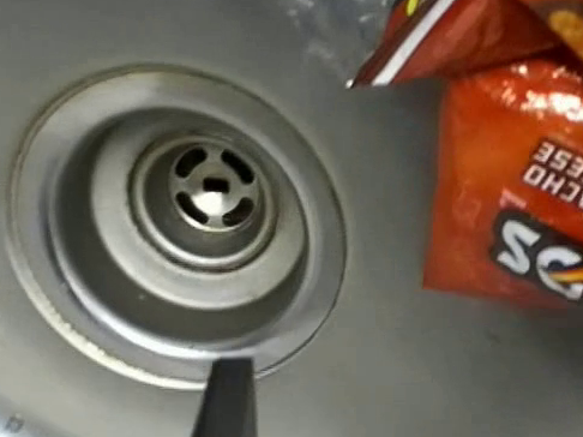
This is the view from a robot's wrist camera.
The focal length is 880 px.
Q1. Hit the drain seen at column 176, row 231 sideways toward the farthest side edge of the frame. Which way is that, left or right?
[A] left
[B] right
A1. [B]

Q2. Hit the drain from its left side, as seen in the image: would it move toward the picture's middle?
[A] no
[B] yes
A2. [B]

